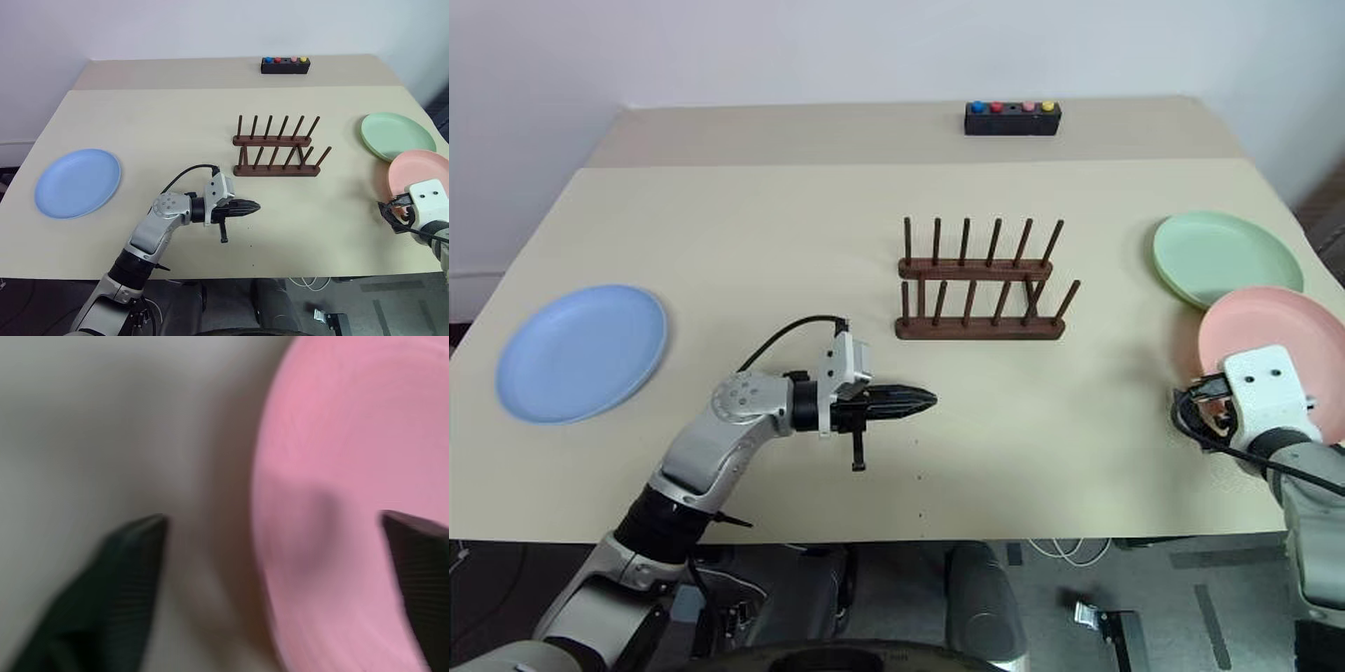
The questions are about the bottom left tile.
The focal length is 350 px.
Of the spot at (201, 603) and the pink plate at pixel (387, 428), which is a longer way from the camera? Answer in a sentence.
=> The pink plate at pixel (387, 428) sits farther back.
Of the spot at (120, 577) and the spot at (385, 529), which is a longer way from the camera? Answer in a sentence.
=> The spot at (385, 529) sits farther back.
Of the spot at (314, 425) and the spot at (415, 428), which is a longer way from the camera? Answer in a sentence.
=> The spot at (415, 428) sits farther back.
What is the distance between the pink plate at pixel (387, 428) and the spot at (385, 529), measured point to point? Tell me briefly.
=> Roughly 0.068 m in a straight line.
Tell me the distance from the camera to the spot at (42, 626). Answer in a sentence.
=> It's roughly 0.064 m from the lens.
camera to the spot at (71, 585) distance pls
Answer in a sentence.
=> It's 0.067 m away.
